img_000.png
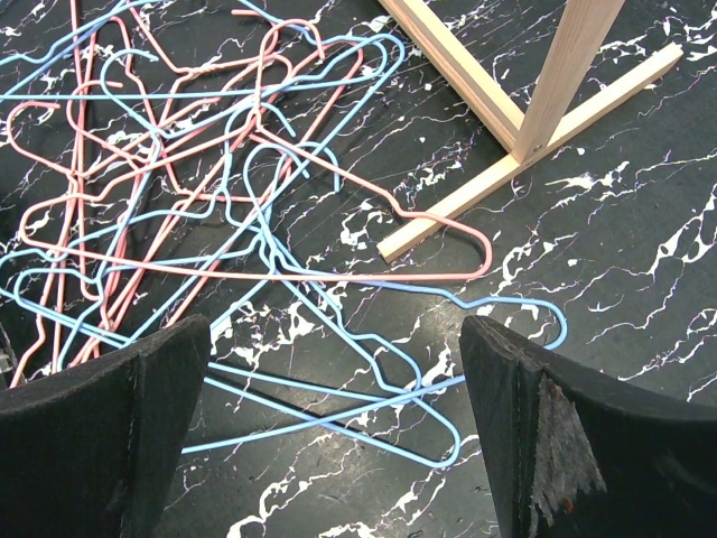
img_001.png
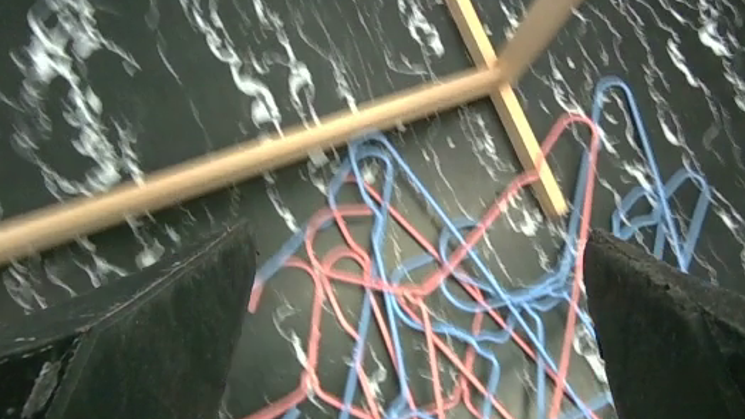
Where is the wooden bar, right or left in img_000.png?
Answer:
Right.
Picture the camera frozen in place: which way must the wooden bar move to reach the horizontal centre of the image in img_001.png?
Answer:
Right.
